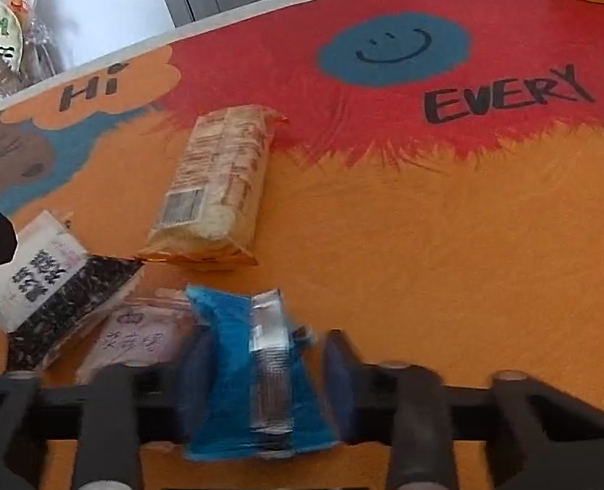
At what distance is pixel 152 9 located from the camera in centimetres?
163.0

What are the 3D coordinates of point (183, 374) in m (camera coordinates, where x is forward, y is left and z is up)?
(0.099, 0.022, -0.025)

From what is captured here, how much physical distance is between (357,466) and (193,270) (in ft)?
0.357

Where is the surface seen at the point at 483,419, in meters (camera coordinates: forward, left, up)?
(0.090, -0.032, -0.031)

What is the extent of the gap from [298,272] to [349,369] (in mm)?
106

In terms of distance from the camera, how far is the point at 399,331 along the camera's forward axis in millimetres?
180

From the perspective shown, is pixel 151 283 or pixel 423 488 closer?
pixel 423 488

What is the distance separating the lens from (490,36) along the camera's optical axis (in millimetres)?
293

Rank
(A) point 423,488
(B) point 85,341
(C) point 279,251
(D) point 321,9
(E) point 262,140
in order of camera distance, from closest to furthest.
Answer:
(A) point 423,488 < (B) point 85,341 < (C) point 279,251 < (E) point 262,140 < (D) point 321,9

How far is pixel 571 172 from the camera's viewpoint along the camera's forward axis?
209mm

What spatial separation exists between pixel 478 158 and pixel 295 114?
10.0 centimetres

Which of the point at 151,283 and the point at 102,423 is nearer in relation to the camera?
the point at 102,423

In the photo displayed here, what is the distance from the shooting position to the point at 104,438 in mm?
69

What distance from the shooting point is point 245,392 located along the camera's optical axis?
12.7 cm

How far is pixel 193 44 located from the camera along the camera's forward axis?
36.9cm

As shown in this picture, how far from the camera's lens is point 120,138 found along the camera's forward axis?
0.303m

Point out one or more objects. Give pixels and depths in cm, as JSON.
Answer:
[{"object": "pinkish packet", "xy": [137, 337], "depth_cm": 16.9}, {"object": "mat", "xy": [469, 241], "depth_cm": 19.8}, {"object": "blue foil snack packet", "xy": [255, 386], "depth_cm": 12.3}]

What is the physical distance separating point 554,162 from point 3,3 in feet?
4.960
